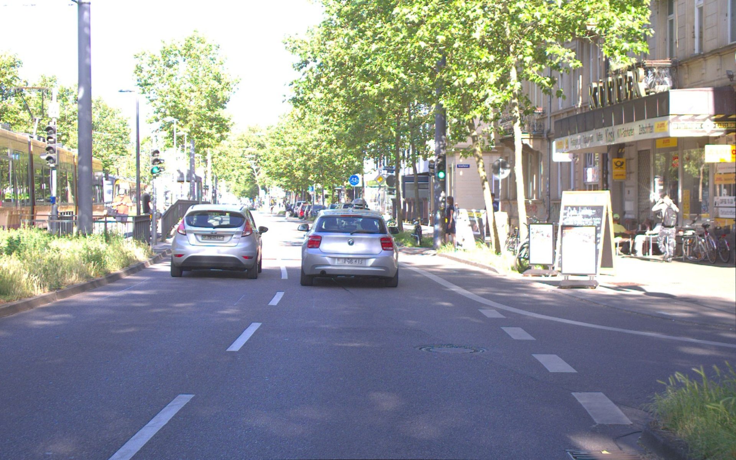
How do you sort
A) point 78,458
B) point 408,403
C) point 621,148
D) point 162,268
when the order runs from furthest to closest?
point 621,148 → point 162,268 → point 408,403 → point 78,458

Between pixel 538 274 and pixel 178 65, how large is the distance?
47.4 meters

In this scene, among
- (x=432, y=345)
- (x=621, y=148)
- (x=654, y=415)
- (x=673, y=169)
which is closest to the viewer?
(x=654, y=415)

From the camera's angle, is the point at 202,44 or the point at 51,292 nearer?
the point at 51,292

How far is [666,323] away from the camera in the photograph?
1813 cm

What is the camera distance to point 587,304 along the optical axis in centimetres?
2144

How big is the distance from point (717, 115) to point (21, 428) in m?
26.0

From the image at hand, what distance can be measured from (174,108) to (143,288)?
49617mm

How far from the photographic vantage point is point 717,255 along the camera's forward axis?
32.8 m

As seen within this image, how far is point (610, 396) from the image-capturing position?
10812 millimetres

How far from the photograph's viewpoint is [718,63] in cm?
3464

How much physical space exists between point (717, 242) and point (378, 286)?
12385 mm

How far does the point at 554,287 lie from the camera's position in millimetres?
25448

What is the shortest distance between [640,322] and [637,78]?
19.5 metres

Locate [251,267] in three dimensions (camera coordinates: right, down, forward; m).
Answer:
(-2.15, 0.79, 24.72)

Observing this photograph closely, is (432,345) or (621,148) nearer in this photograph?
(432,345)

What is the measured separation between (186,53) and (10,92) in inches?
395

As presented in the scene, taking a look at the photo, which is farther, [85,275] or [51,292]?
[85,275]

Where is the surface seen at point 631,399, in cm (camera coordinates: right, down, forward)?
(213, 138, 1051)

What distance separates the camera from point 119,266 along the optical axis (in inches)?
941

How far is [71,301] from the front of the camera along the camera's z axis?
62.8 ft

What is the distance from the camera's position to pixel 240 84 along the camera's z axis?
6983cm

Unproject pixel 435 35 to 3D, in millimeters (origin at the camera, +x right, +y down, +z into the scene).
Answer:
(1606, -4351, 30328)
